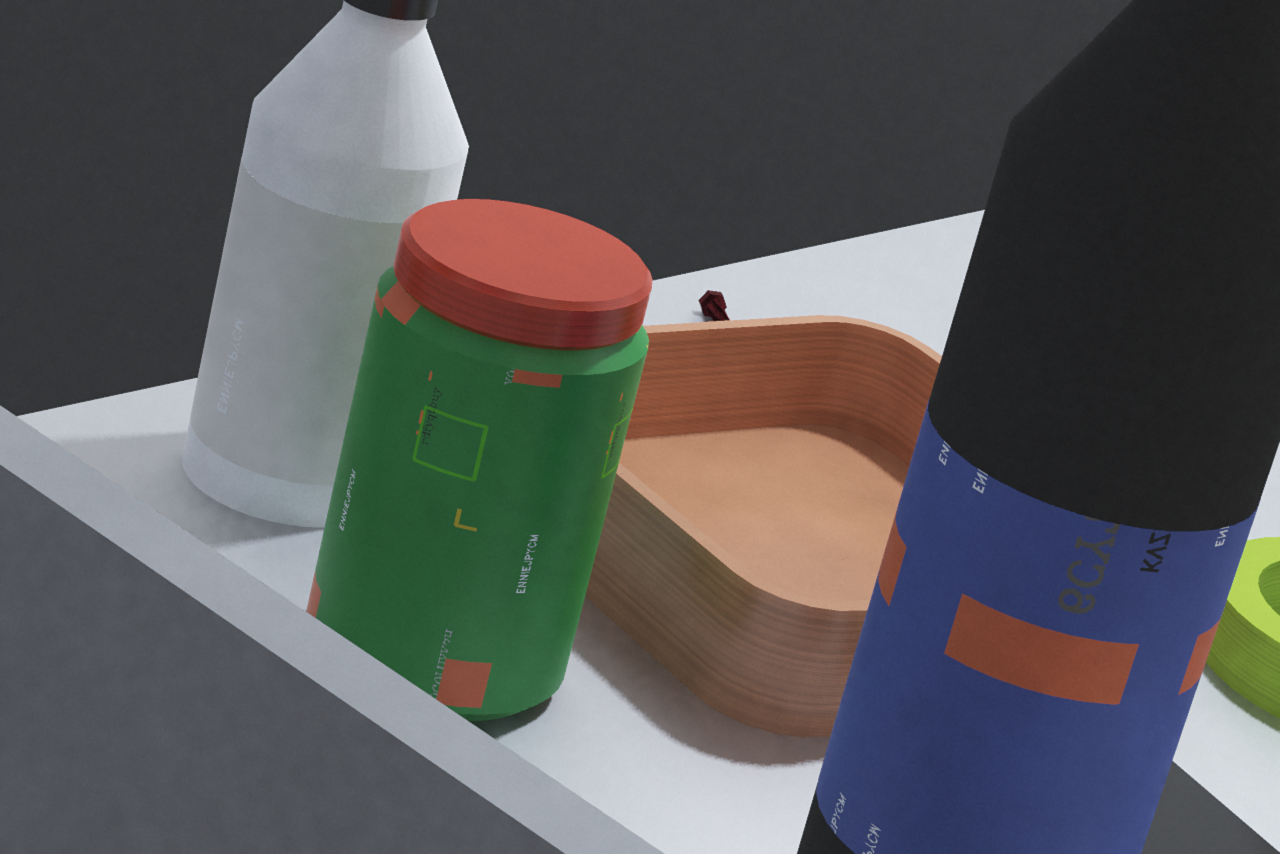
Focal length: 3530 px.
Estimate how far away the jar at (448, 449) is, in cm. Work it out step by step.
True size ≈ 7.8 cm
Endpoints: (347, 424), (611, 491)
Size in pixels = √((611 − 347)² + (491 − 424)²) = 272 px
Depth = focal length × true size ÷ size in pixels = 3530 × 7.8 ÷ 272 = 101.2 cm
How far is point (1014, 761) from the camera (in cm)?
89.3
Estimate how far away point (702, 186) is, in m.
3.520
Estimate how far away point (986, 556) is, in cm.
87.9
